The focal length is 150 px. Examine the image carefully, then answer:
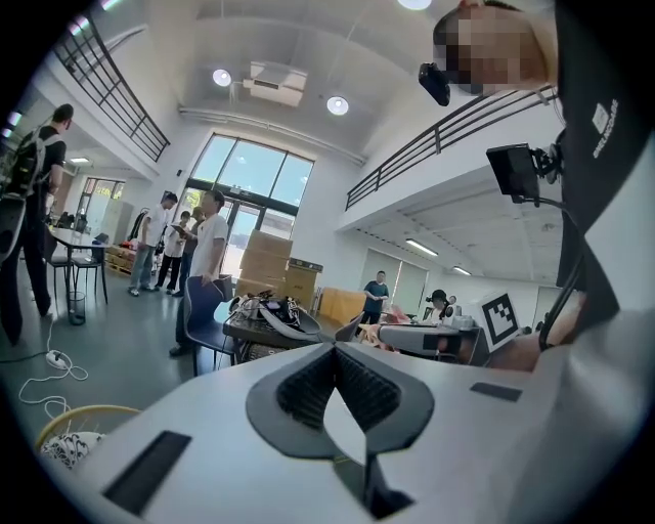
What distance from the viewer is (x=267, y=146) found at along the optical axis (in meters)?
3.970

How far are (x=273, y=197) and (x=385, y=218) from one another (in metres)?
3.136

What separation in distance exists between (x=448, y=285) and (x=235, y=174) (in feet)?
27.486

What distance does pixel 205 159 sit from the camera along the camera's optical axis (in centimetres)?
340.7

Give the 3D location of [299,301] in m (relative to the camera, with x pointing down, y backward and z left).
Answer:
(0.701, -2.842, 0.592)

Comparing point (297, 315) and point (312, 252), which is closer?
point (297, 315)

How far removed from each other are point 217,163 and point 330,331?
18.413 feet

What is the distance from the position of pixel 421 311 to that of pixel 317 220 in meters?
5.296

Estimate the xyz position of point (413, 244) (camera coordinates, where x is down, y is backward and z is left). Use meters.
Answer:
(-0.476, -3.361, -1.949)

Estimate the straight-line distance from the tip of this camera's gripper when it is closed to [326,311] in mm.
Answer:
4310

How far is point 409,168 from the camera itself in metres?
2.139

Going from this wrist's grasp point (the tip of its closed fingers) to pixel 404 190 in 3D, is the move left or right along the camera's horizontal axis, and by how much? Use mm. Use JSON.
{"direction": "right", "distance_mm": 1104}

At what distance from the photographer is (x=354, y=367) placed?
0.086 m

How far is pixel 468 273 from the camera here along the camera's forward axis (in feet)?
14.752

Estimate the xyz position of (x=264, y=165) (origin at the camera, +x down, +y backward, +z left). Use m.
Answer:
(-2.999, -4.003, 1.997)

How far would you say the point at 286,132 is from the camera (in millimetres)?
3603

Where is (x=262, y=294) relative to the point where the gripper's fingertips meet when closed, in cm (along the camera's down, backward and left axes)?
(15.9, -92.7, 49.2)

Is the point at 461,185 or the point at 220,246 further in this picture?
the point at 461,185

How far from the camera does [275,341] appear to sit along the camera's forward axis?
0.844 m

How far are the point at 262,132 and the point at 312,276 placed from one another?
15.284ft

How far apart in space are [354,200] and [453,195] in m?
2.641

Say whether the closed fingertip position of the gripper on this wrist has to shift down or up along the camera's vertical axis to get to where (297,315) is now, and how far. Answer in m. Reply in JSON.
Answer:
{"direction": "down", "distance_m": 0.316}

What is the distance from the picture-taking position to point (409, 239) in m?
3.307

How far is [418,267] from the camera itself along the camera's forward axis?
18.393 ft

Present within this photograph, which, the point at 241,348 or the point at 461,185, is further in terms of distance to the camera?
the point at 461,185

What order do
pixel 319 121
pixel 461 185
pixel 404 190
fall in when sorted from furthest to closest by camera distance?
1. pixel 319 121
2. pixel 404 190
3. pixel 461 185

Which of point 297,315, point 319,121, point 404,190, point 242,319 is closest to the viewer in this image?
point 242,319
